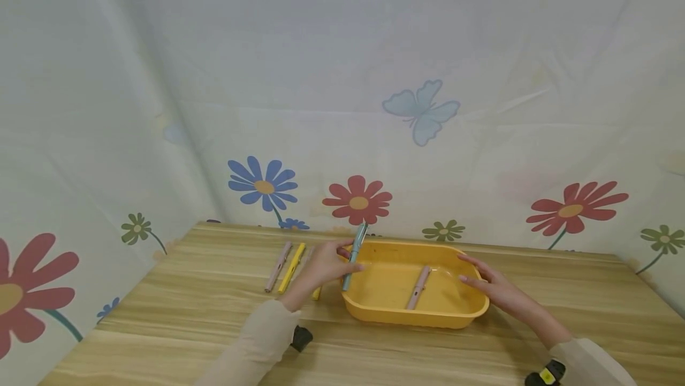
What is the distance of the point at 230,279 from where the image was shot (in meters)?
0.518

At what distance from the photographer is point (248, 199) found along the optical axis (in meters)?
0.601

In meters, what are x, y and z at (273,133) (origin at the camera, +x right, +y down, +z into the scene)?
(-0.136, -0.122, 0.477)

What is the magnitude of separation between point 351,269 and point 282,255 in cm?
20.9

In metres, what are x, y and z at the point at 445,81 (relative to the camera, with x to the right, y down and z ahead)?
(0.150, -0.191, 0.404)

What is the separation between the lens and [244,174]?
550mm

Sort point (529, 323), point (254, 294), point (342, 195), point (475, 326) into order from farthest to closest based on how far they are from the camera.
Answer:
point (342, 195), point (254, 294), point (475, 326), point (529, 323)

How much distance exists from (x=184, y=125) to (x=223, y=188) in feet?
0.541

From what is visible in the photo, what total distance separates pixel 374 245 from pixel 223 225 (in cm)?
40.8

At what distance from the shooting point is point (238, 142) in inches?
19.73

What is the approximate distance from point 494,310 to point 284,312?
374mm

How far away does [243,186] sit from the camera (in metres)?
0.575

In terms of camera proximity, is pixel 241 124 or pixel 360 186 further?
pixel 360 186

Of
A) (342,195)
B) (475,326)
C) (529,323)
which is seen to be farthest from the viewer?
(342,195)

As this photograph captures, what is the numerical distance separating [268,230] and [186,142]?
0.916 feet

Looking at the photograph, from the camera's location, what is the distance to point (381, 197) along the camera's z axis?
1.847 ft

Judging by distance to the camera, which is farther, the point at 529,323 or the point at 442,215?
the point at 442,215

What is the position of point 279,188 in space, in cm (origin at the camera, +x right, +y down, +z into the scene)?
(-15.0, -1.4, 56.5)

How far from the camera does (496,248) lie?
61.3 cm

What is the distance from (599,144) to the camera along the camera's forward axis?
0.435m

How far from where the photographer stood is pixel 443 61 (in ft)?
1.260

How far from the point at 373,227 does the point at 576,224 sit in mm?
426

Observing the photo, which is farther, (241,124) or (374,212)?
(374,212)
